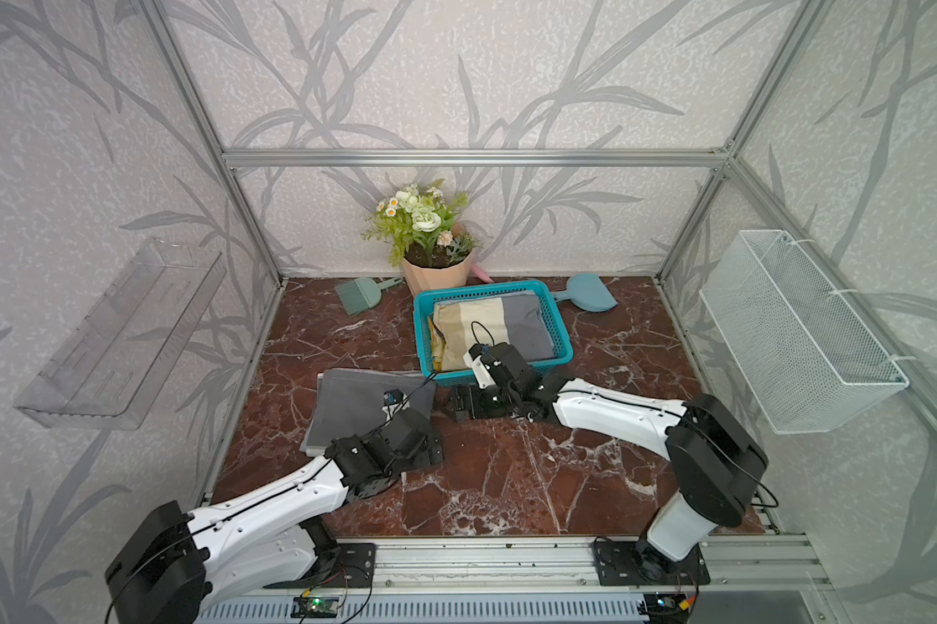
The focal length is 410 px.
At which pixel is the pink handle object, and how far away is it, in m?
(476, 269), 1.235 m
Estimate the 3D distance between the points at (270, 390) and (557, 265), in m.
0.88
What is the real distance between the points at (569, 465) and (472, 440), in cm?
21.5
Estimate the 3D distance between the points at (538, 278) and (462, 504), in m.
0.67
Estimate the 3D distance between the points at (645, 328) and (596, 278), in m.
0.21
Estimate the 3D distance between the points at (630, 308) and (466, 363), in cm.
59.0
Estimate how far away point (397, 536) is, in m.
0.79
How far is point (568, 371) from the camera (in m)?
1.05
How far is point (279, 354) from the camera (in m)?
1.06
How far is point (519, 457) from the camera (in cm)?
88.7
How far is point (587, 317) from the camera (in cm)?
114.7
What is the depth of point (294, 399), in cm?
97.5
